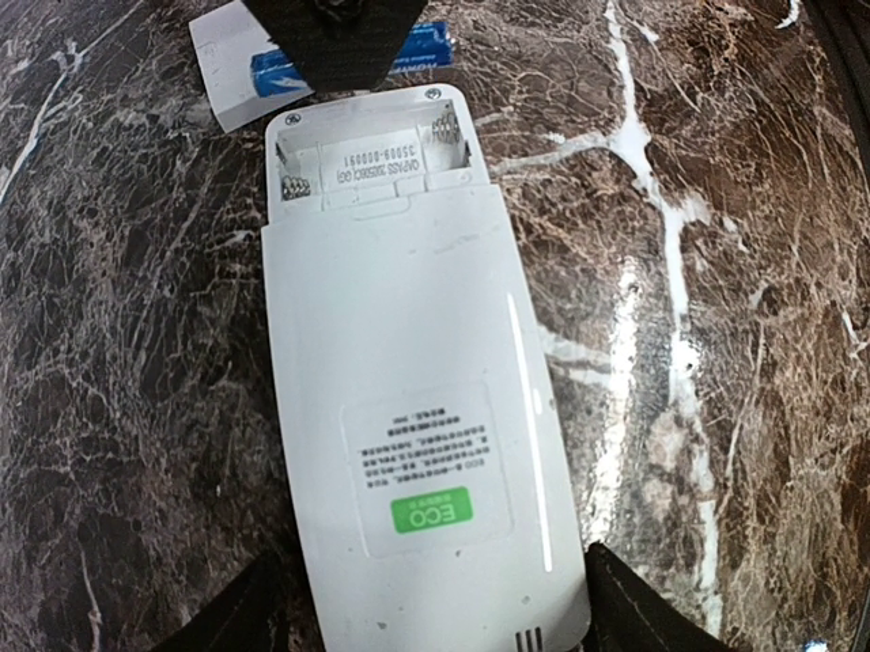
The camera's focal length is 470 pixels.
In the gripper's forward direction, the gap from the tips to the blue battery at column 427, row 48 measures 4.1 cm.
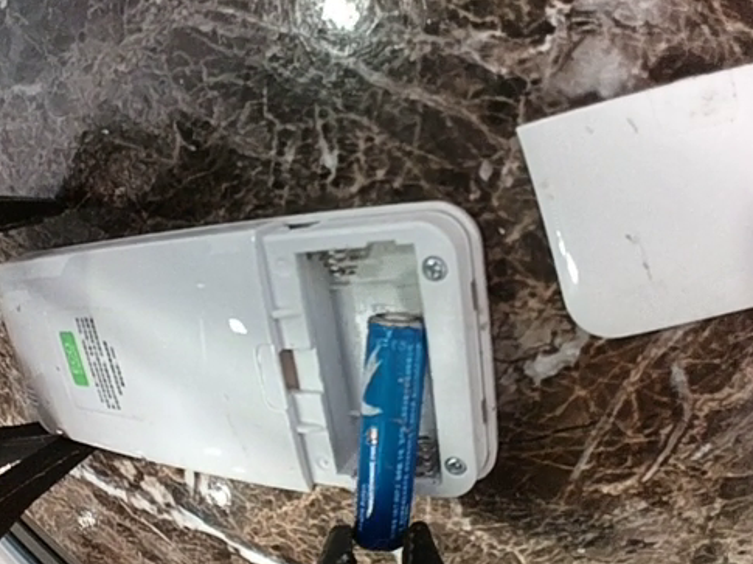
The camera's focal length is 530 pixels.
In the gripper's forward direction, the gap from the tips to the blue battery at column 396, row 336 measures 0.9 cm.
